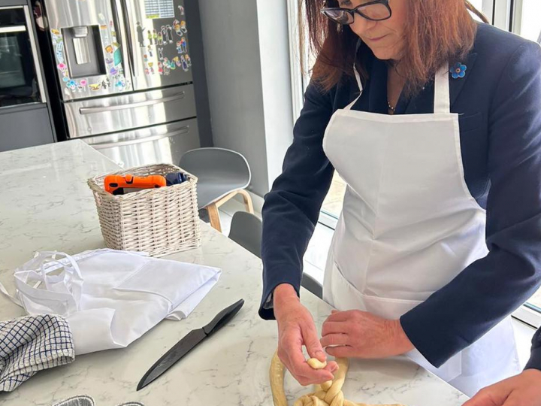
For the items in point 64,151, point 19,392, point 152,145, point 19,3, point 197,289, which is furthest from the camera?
point 152,145

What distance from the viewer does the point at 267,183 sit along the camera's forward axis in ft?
11.4

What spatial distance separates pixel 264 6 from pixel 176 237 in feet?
7.18

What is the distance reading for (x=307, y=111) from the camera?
1.12 metres

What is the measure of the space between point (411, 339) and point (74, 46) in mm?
2882

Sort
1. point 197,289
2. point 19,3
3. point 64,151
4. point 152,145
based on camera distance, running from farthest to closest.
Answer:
point 152,145 > point 19,3 > point 64,151 > point 197,289

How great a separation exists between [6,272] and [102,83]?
7.32ft

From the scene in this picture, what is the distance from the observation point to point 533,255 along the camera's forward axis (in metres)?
0.79

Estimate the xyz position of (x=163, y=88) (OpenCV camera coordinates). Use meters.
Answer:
(-0.66, -0.71, 3.48)

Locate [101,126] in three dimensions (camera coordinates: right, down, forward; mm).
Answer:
(-1009, -454, 3348)

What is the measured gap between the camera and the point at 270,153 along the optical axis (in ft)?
11.1

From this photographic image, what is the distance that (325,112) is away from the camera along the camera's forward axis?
1100 millimetres

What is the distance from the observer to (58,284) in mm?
1060

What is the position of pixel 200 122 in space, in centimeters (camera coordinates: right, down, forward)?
(-47, -54, 381)

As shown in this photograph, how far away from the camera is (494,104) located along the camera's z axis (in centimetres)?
83

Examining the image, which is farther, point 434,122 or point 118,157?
point 118,157

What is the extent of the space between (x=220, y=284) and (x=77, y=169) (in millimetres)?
992

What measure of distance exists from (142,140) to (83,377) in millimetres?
2754

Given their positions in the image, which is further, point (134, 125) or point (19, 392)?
point (134, 125)

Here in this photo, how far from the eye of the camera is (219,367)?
866 millimetres

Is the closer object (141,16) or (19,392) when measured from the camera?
(19,392)

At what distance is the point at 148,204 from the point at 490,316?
0.72 metres

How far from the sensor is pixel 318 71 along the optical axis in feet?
3.52
